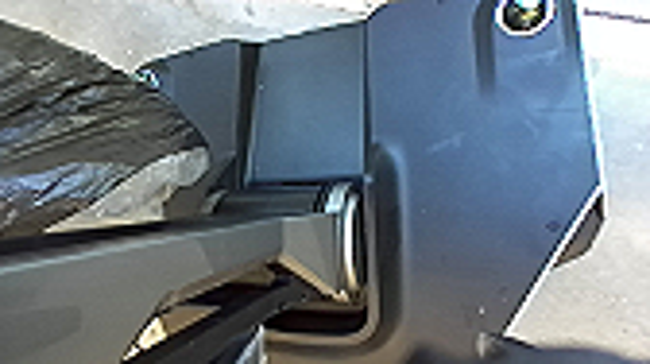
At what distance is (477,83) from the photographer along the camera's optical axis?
394 millimetres

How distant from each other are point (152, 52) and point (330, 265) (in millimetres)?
853

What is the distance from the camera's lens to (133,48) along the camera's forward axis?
94.0cm

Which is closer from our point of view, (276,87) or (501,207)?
(501,207)

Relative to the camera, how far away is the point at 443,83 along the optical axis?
40.8 cm

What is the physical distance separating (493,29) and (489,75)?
0.06 meters

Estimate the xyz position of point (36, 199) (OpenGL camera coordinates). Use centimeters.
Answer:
(-18.3, -1.1, -22.2)

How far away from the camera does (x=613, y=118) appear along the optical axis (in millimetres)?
574

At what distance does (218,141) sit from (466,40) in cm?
35.9

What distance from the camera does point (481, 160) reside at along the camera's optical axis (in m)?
0.38

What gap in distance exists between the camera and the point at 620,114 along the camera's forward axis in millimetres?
570

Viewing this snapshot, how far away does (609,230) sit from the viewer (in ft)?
1.88

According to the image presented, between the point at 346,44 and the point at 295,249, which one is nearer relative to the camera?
the point at 295,249

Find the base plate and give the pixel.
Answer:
[466, 176]

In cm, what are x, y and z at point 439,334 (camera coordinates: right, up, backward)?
(12.2, -16.3, -36.9)

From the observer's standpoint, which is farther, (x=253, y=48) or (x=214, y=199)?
(x=253, y=48)

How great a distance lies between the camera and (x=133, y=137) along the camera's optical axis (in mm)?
266
